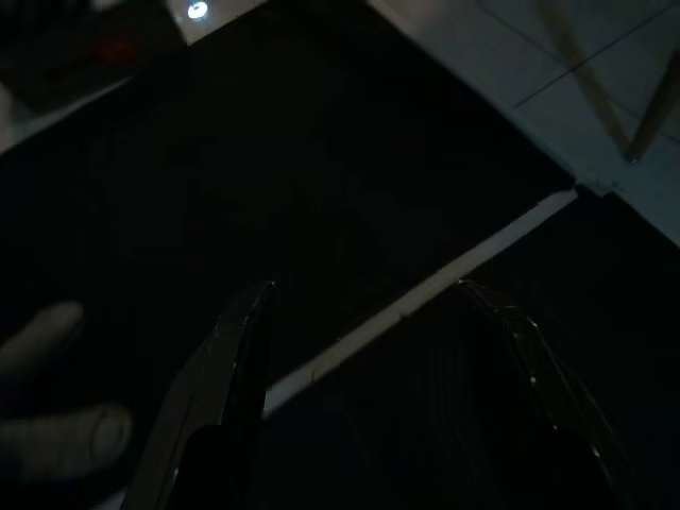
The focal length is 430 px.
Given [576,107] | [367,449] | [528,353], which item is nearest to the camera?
[528,353]

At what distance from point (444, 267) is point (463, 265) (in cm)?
3.3

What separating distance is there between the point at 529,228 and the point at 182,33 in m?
0.943

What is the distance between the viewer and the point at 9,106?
1.078m

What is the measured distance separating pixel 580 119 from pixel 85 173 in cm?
105.5

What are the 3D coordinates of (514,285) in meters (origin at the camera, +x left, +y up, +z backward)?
(-0.287, -0.053, -0.727)

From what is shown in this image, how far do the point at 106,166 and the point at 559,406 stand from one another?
3.504 feet

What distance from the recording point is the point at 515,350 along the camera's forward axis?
7.7 centimetres

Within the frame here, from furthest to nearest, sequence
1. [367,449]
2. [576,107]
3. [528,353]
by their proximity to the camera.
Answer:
[576,107]
[367,449]
[528,353]

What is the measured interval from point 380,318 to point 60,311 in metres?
0.584

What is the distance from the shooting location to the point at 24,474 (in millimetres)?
660

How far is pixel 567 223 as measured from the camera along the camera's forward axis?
0.767 meters

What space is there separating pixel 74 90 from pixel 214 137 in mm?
431

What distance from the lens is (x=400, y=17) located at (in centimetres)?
107.0

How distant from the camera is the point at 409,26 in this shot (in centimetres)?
105.2

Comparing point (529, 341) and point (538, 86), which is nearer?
point (529, 341)

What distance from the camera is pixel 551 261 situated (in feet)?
2.421

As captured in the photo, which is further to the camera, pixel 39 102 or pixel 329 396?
pixel 39 102

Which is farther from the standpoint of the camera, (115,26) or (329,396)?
(115,26)

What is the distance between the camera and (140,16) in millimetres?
1002

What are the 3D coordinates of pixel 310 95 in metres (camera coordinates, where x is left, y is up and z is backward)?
(0.076, 0.360, -0.980)

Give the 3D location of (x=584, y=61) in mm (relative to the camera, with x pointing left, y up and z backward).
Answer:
(-527, 422, -943)

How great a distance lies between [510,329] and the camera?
0.266 feet
